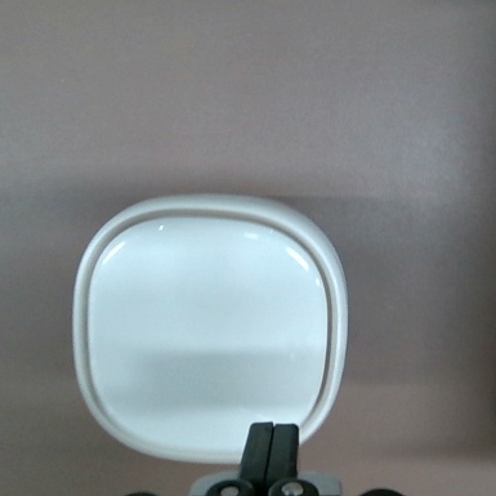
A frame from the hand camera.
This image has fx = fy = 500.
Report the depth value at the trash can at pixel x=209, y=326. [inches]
9.3 in

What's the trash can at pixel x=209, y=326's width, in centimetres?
13.1 cm

